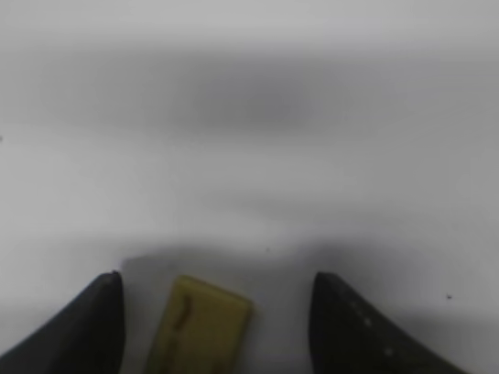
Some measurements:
Find the left/right offset of the yellowish eraser relative to the tips of the gripper. (in centimetres)
Answer: Laterally, the yellowish eraser lies away from the gripper tips by 0.5 centimetres to the left.
Homework: in the wrist camera image, how far above or below the gripper axis is the yellowish eraser (centimetres)?
Answer: To line the gripper up with the yellowish eraser in its own frame, it must move 1.1 centimetres down.
